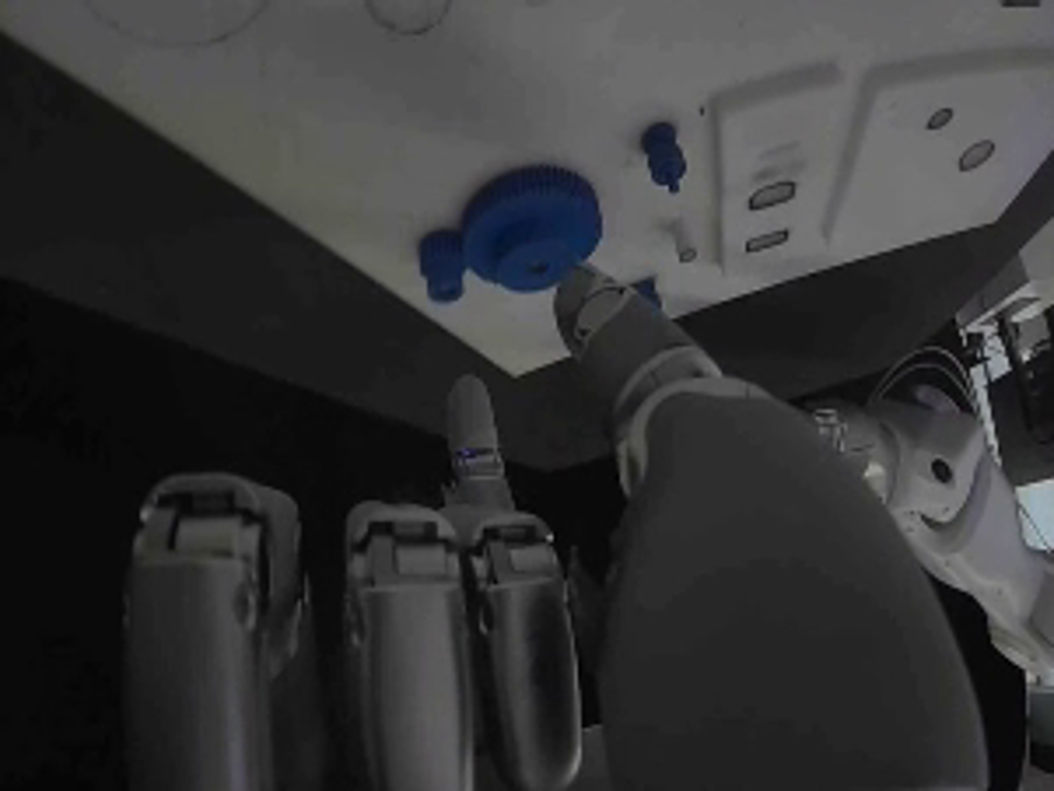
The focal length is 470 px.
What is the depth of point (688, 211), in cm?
21.4
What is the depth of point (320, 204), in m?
0.152
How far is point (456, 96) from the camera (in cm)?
13.0
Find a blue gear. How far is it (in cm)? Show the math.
Pixel: (523, 232)
Opposite edges: (483, 274), (579, 178)
Size in the image = sqrt((579 - 483)**2 + (274 - 178)**2) = 136 px
True size ~ 5.3 cm
Distance = focal length * true size / size in the image = 470 * 5.3 / 136 = 18.3 cm
